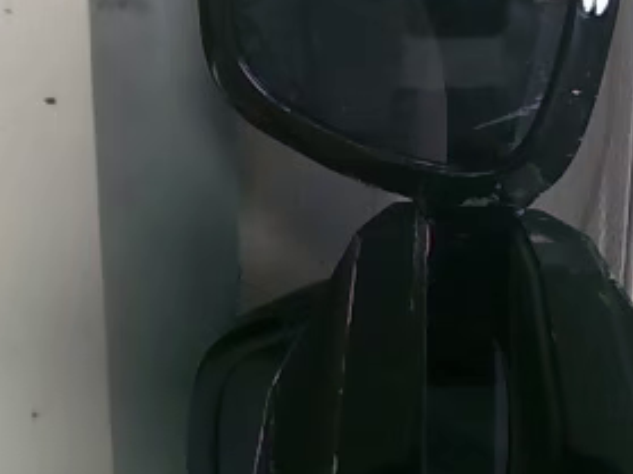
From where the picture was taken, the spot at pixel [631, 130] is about 14.5 centimetres away.
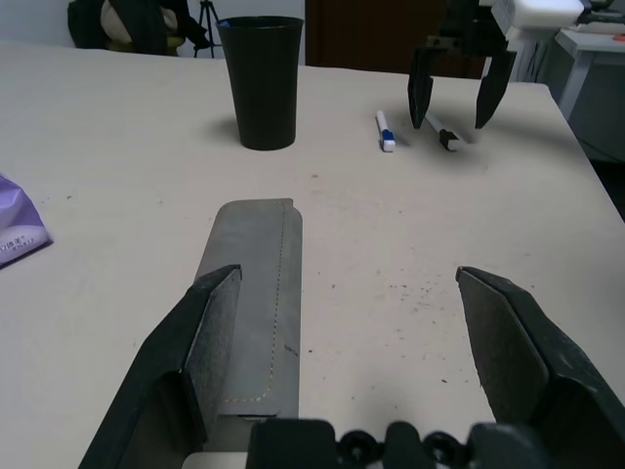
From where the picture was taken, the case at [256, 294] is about 19.6 centimetres away.
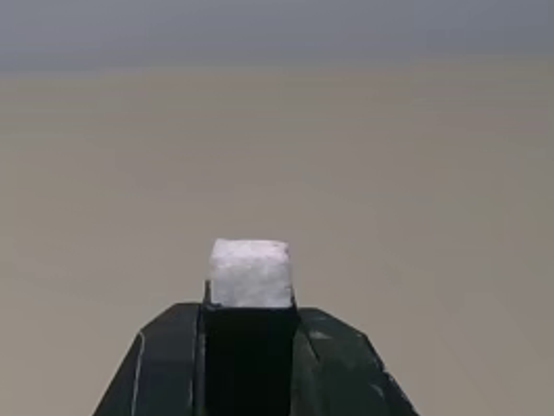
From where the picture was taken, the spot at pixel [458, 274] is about 59.0 centimetres away.
